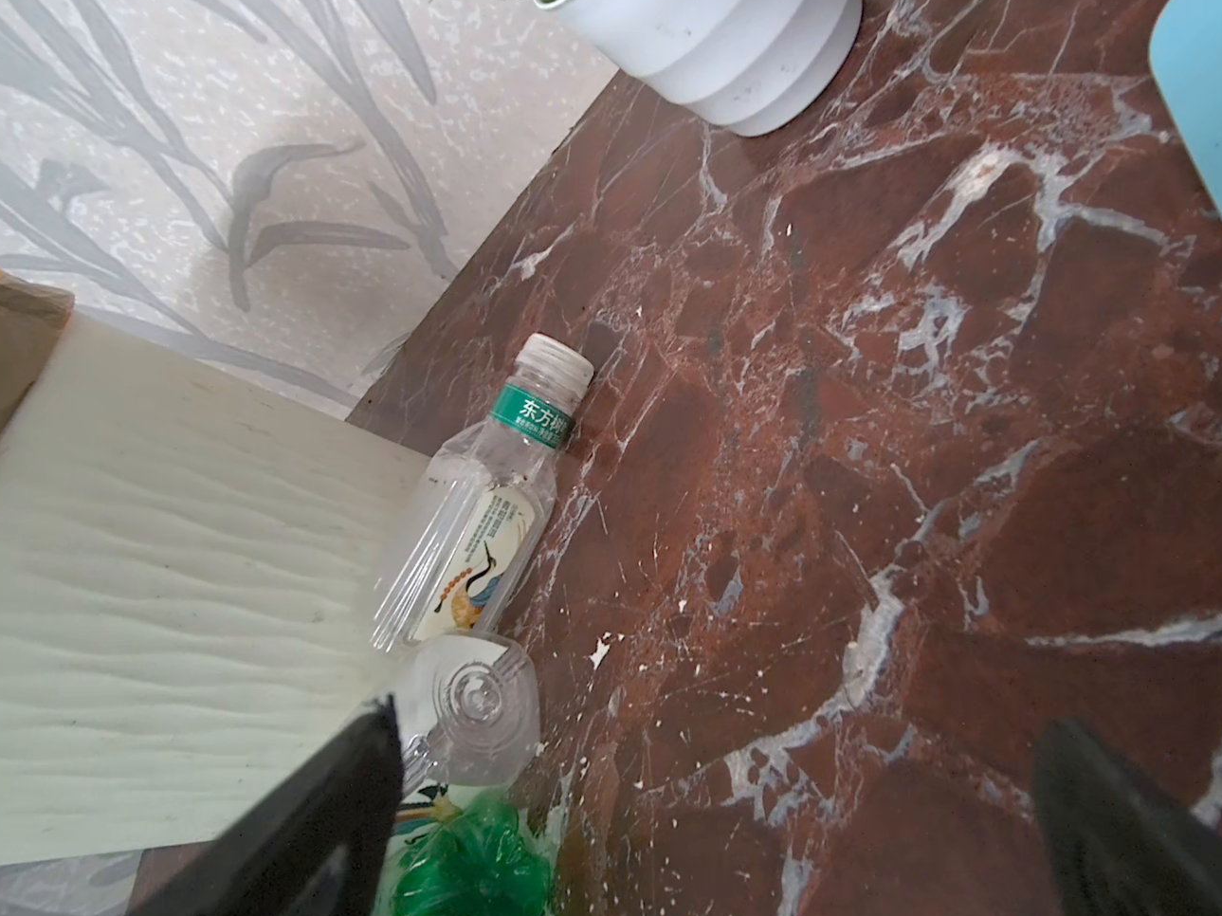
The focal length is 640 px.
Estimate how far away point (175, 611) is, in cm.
27.9
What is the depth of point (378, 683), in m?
0.340
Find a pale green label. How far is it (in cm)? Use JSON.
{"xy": [532, 415], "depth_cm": 33.2}
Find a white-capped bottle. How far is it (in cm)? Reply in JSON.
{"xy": [475, 519], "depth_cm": 30.8}
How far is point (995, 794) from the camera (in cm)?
16.1
